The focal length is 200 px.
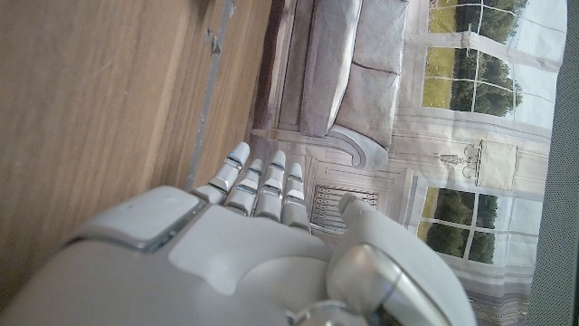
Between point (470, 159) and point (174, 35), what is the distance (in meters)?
0.675

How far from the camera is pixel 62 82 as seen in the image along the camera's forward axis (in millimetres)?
91

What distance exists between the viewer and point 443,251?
55.1 centimetres

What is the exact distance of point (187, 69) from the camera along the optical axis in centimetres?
19.2

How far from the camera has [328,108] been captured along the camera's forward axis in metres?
0.521

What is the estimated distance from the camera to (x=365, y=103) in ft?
1.800

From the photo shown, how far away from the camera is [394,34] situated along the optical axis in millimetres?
555

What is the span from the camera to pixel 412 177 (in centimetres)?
53.9

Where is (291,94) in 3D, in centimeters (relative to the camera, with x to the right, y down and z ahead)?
(-0.4, -17.7, 50.9)

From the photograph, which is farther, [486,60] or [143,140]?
[486,60]

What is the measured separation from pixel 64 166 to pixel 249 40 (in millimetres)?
369

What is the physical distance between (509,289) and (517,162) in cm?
32.3

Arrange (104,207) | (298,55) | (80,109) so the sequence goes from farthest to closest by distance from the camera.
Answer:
(298,55) → (104,207) → (80,109)

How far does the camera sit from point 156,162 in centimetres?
17.1

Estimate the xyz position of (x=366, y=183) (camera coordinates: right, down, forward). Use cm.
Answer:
(20.1, 3.3, 54.9)

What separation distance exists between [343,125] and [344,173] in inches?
4.69

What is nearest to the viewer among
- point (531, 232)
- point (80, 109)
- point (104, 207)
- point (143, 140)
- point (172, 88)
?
point (80, 109)

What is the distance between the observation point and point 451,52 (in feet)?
1.748

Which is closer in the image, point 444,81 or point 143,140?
point 143,140

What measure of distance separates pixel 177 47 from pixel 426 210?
0.624 meters

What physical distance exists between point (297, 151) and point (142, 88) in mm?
388

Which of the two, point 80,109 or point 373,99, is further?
point 373,99

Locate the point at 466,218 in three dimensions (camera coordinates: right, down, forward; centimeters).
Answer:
(45.4, 11.8, 52.8)
